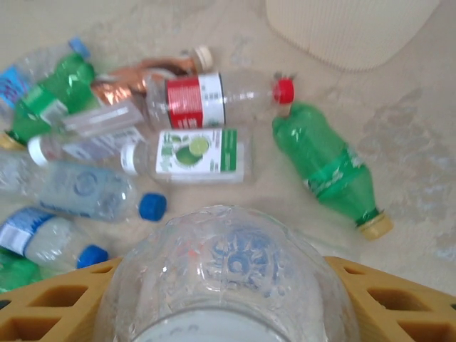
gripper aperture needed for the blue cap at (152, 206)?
0.031 meters
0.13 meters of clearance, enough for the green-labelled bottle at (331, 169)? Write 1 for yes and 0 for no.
1
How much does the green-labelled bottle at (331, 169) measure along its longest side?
0.151 meters
